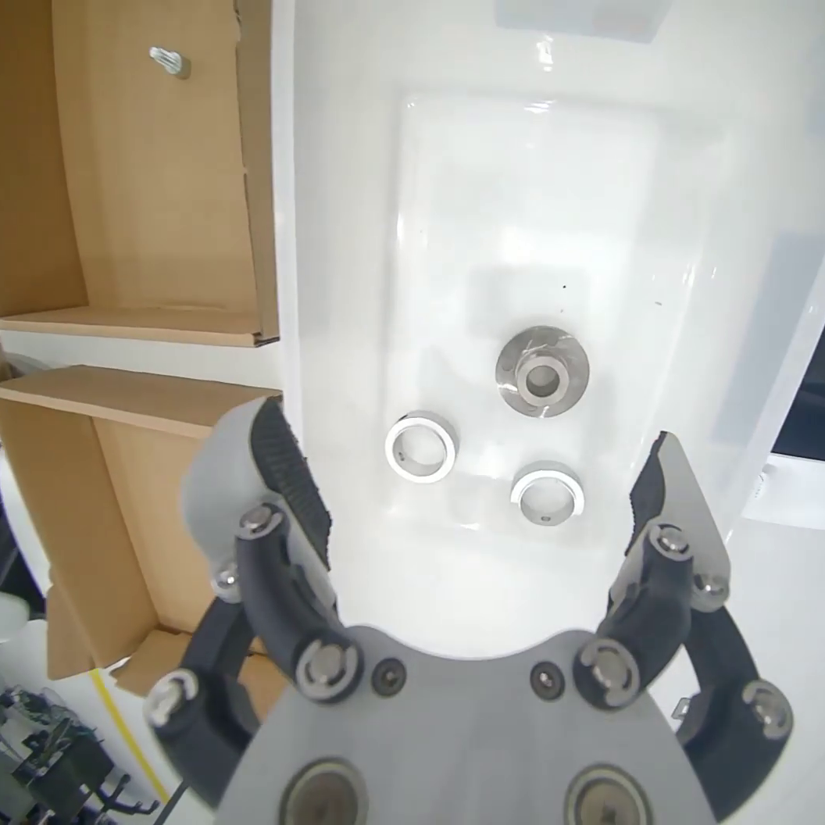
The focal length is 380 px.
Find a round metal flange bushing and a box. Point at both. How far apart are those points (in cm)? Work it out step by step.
Round metal flange bushing: at (544, 370), depth ≈ 21.6 cm
Box: at (126, 181), depth ≈ 23.2 cm
Gap in the image plane ≈ 30.4 cm
Depth gap = 23.2 - 21.6 = 1.6 cm
Straight-line distance = √(gap in the image plane² + depth gap²) = √(30.4² + 1.6²) = 30.4 cm
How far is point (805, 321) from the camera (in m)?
0.119
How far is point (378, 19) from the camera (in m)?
0.183
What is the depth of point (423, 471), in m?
0.262
